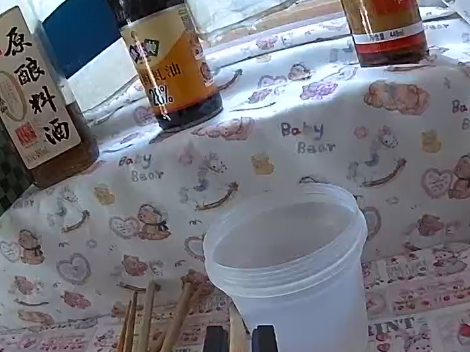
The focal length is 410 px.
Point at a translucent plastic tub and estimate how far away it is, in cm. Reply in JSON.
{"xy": [291, 279], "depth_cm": 20.4}
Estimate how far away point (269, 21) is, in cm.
38.2
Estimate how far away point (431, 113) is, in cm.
26.9
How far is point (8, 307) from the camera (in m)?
0.41
